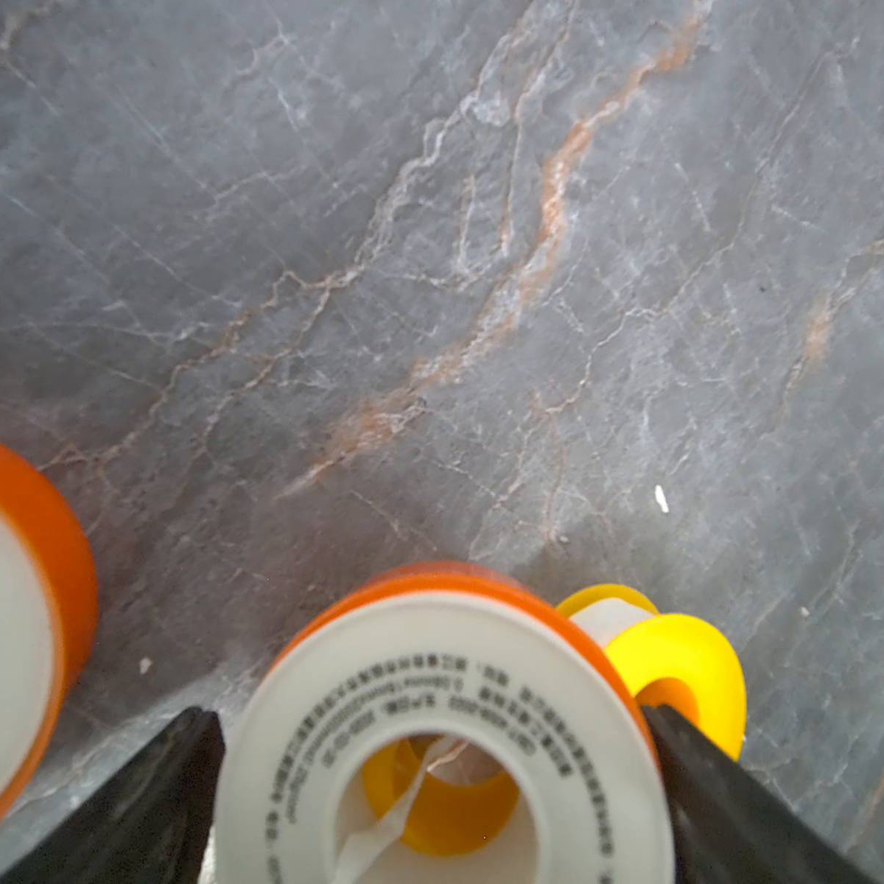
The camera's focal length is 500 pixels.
<question>How would the gripper need to translate, in its own coordinates, for its tips to touch the orange-flanged white sealing tape spool at 441,674?
[A] right by 0.2 cm, then down by 2.7 cm, then back by 1.2 cm
[B] right by 0.2 cm, then up by 2.7 cm, then back by 1.2 cm</question>
<answer>B</answer>
